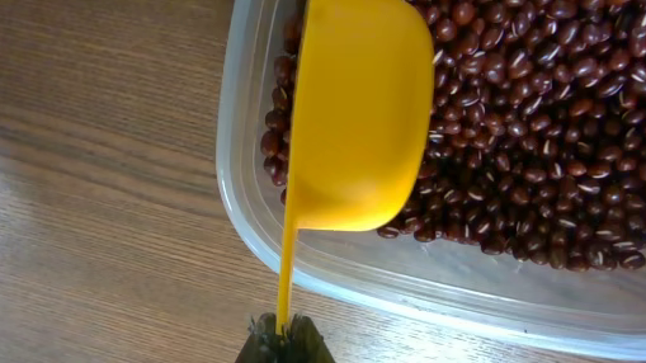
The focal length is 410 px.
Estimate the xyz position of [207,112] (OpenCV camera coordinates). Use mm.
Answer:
(-54, -32, 188)

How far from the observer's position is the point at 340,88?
102mm

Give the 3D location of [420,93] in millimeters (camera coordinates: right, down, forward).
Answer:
(25, -23, 109)

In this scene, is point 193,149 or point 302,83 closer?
point 302,83

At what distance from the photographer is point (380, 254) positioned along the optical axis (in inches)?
7.92

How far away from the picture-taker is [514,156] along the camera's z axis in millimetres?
157

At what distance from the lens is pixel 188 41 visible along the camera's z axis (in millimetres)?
180

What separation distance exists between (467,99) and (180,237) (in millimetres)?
148

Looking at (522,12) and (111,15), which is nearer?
(522,12)

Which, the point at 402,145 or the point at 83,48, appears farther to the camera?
the point at 83,48

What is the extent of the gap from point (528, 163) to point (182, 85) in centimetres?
14.7

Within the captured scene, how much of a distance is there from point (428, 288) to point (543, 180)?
0.08m

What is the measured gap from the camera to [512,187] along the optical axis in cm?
15.6

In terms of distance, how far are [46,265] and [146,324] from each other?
6.4 cm

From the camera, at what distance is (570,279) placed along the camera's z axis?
0.20m

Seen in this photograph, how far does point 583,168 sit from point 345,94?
0.318 feet

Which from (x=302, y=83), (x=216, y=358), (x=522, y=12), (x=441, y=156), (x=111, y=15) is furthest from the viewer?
(x=216, y=358)

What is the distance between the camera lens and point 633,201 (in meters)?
0.14

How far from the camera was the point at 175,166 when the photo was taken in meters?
0.20

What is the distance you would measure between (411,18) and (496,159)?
0.07m

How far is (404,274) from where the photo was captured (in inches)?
8.00

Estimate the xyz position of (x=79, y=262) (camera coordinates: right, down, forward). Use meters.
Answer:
(-0.133, 0.044, 0.213)

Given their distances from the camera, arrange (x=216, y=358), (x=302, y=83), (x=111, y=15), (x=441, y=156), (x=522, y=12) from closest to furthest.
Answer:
(x=302, y=83) < (x=522, y=12) < (x=441, y=156) < (x=111, y=15) < (x=216, y=358)
